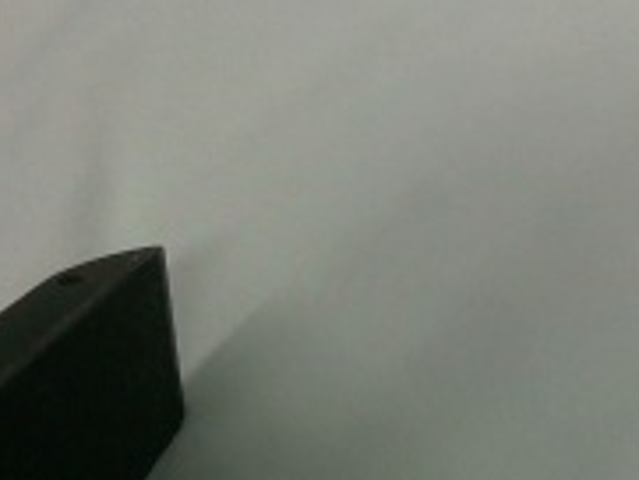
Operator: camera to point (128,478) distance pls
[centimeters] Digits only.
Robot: 8.0
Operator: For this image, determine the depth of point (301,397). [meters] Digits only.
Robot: 0.100
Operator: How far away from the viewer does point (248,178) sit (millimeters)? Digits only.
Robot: 116
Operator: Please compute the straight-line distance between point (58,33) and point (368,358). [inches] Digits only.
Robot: 3.0
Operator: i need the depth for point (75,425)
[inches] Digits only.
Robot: 2.8
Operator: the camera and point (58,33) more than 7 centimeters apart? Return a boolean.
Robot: True
